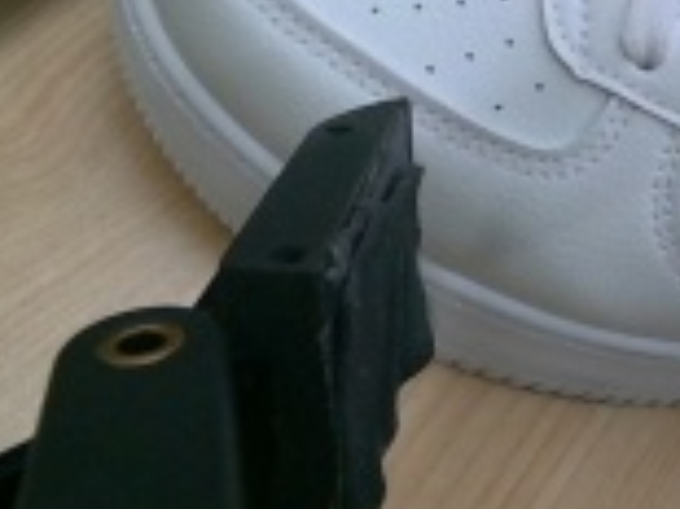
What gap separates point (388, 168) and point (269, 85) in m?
0.07

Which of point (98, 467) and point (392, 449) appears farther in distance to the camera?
point (392, 449)

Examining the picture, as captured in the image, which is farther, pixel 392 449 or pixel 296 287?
pixel 392 449

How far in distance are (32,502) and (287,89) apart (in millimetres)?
108

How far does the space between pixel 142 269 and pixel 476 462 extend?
7.3 centimetres

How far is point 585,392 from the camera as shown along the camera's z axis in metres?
0.19

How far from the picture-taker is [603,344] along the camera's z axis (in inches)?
6.70

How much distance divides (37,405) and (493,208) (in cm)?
8.5

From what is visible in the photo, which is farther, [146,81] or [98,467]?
[146,81]

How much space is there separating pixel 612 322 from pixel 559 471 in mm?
38

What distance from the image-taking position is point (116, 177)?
198mm

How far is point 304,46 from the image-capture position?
0.16m

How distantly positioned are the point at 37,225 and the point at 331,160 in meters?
0.11

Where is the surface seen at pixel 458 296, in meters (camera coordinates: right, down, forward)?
(0.021, 0.007, 0.171)

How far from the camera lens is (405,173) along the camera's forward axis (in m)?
0.10

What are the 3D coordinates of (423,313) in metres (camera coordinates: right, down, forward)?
(0.009, 0.006, 0.103)

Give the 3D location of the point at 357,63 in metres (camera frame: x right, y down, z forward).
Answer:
(0.003, -0.031, 0.158)

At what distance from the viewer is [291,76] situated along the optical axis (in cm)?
16.1

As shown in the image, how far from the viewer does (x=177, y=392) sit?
0.07 m

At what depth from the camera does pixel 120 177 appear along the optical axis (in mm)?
198

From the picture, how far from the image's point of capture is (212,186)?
183 millimetres
